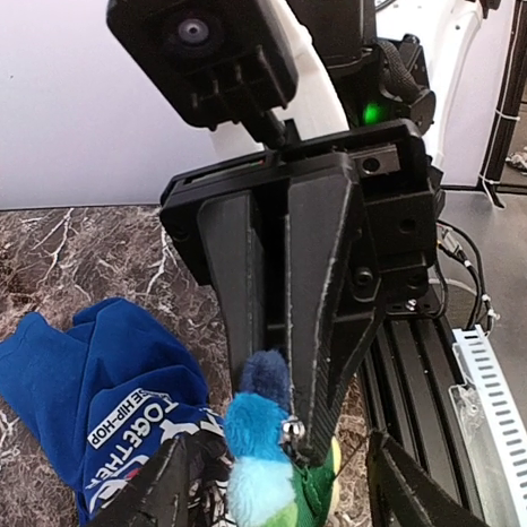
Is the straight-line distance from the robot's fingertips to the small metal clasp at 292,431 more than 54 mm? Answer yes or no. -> No.
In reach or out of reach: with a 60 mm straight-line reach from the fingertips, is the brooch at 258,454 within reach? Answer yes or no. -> Yes.
